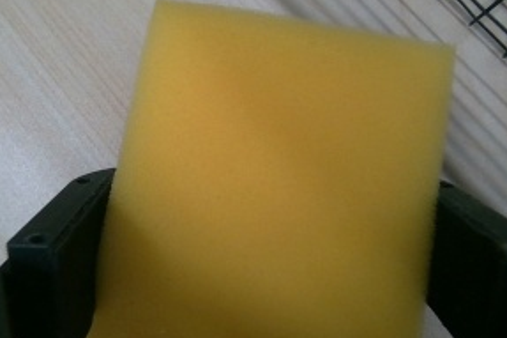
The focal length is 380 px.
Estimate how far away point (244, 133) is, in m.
0.080
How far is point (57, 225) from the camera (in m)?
0.070
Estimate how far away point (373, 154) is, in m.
0.080
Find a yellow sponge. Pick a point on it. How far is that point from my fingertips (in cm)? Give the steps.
Where the fingertips would meet: at (248, 192), depth: about 11.2 cm
Yellow sponge: at (264, 252), depth: about 7.9 cm
Forward = object depth - fingertip depth = 7.9 - 11.2 = -3.3 cm
Right of the fingertips: about 0.1 cm
Down from the fingertips: about 1.0 cm
Straight-line distance = sqrt(forward^2 + right^2 + down^2) = sqrt((-3.3)^2 + 0.1^2 + 1.0^2) = 3.4 cm
